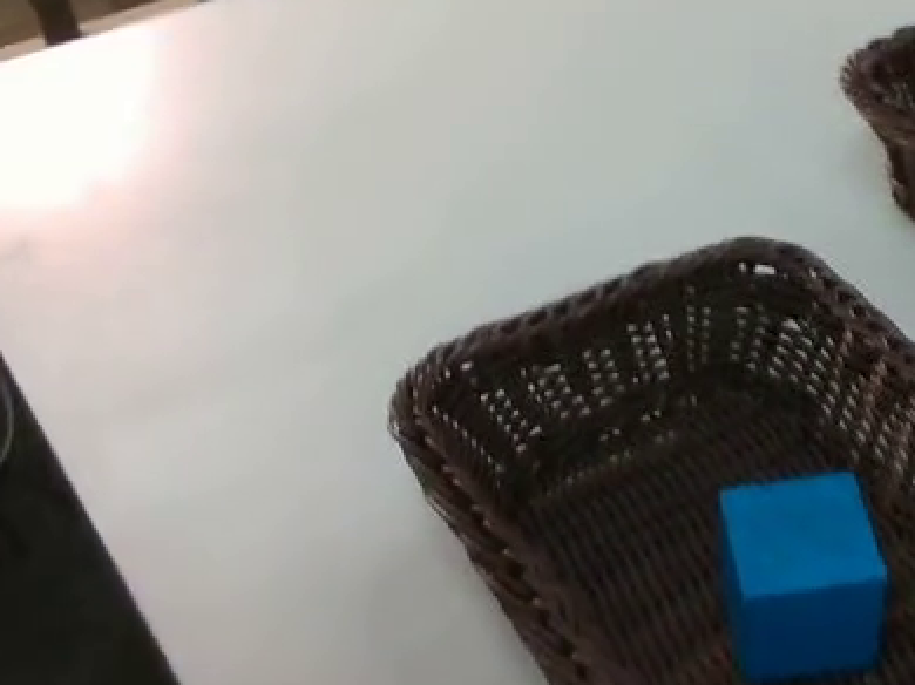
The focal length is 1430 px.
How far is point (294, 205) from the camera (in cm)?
73.3
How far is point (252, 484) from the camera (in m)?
0.590
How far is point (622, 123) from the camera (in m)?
0.787
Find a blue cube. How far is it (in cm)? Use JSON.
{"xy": [803, 564], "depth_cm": 47.3}
